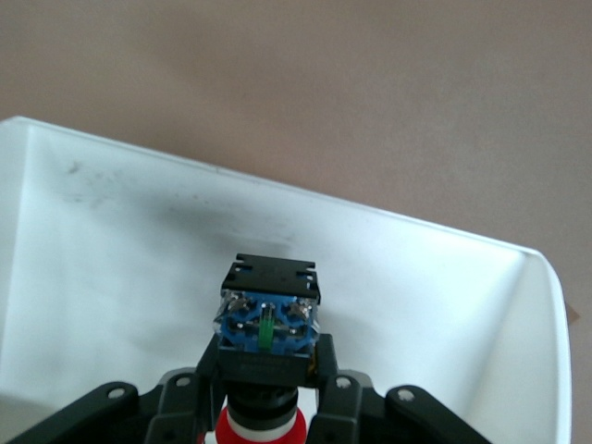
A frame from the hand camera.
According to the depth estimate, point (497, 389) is 187 mm from the camera.
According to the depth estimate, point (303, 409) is 228 mm from the camera.
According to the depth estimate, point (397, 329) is 216 mm from the camera.
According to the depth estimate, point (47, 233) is 203 mm from the camera.
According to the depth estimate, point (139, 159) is 188 mm from the camera.
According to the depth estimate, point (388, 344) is 216 mm from the camera.
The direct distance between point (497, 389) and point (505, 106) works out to 216 mm.
